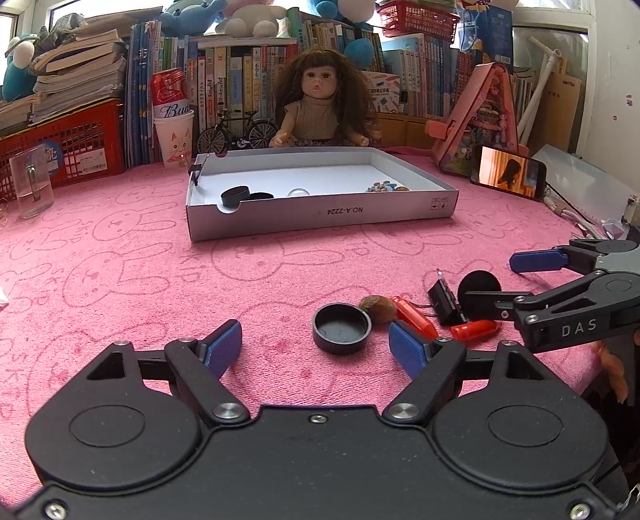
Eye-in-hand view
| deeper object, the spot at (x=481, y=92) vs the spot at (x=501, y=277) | spot at (x=481, y=92) |
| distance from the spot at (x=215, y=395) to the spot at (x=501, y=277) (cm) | 26.3 |
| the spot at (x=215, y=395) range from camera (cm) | 6.5 |
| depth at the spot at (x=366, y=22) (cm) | 61.1 |
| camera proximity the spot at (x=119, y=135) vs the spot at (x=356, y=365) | spot at (x=356, y=365) |
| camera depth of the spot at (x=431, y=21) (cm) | 57.5 |
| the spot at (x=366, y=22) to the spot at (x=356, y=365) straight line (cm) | 81.6 |
